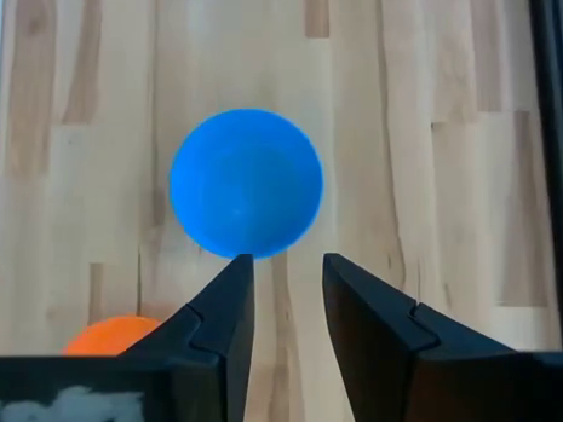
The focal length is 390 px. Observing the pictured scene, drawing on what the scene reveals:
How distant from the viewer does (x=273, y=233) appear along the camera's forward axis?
343mm

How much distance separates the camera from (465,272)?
13.74 inches

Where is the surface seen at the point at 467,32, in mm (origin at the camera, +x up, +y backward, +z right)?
(167, -374, 174)

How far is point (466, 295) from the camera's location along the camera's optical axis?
347mm

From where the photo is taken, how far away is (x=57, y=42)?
14.44 inches

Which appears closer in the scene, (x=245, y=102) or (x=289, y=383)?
(x=289, y=383)

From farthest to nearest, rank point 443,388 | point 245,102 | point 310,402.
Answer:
1. point 245,102
2. point 310,402
3. point 443,388

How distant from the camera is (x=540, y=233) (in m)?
0.35

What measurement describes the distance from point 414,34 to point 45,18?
35.6 centimetres

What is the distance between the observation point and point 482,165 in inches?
14.17

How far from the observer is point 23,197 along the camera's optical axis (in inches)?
13.74

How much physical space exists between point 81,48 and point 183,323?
0.39 m

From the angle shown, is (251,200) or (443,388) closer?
(443,388)

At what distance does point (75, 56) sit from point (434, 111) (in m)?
0.34

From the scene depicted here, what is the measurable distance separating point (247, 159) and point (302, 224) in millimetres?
82

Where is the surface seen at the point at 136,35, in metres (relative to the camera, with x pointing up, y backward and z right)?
(0.169, -0.369, -0.140)

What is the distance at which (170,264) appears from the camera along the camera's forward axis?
345 millimetres

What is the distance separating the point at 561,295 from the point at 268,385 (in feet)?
0.85

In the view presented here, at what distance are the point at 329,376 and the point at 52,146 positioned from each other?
0.32 meters

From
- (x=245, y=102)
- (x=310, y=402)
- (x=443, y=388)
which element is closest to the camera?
(x=443, y=388)

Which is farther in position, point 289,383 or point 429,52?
point 429,52

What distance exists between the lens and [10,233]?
34.5 centimetres

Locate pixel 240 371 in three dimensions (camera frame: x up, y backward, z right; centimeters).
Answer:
(-3.1, -7.7, -0.8)
